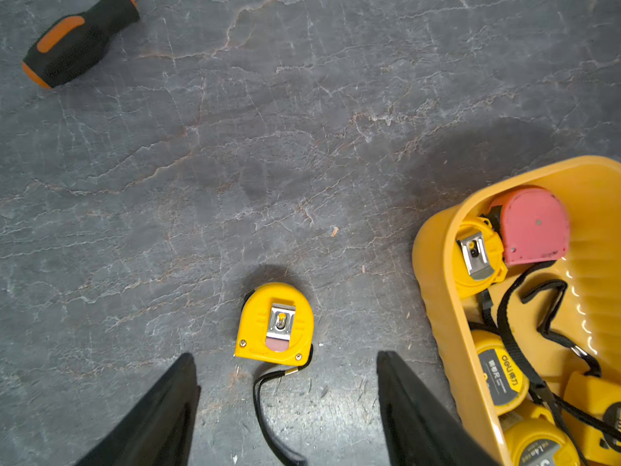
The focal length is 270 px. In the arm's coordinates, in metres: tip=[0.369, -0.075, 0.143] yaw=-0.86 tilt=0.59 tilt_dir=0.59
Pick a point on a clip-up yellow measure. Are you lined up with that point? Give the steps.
Clip-up yellow measure: pixel (276, 329)
Where the gripper would land: (271, 308)
Gap right in the image ≈ 0.003 m
Gap up in the image ≈ -0.015 m
Image right, in the arm's axes = (cos(yaw), sin(yaw)) = (cos(-0.86), sin(-0.86)) = (0.652, -0.758)
Image up, in the arm's axes = (-sin(yaw), cos(yaw)) = (0.758, 0.652)
Move = gap right × image right + gap up × image up = 0.003 × (0.652, -0.758) + (-0.015) × (0.758, 0.652) = (-0.009, -0.012) m
New position = tip + move = (0.369, -0.075) + (-0.009, -0.012) = (0.360, -0.087) m
Distance to move = √((-0.009)² + (-0.012)²) = 0.015 m
Lined up (within 0.02 m)? 0.015 < 0.02, so yes
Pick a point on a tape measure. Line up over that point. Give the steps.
Tape measure: pixel (505, 379)
Where the gripper would land: (271, 308)
Gap right in the image ≈ 0.178 m
Gap up in the image ≈ -0.053 m
Image right, in the arm's axes = (cos(yaw), sin(yaw)) = (cos(-0.86), sin(-0.86)) = (0.652, -0.758)
Image up, in the arm's axes = (-sin(yaw), cos(yaw)) = (0.758, 0.652)
Move = gap right × image right + gap up × image up = 0.178 × (0.652, -0.758) + (-0.053) × (0.758, 0.652) = (0.076, -0.169) m
New position = tip + move = (0.369, -0.075) + (0.076, -0.169) = (0.445, -0.244) m
Distance to move = √(0.076² + (-0.169)²) = 0.185 m
Lined up before the move (within 0.02 m)? 0.185 ≥ 0.02, so no
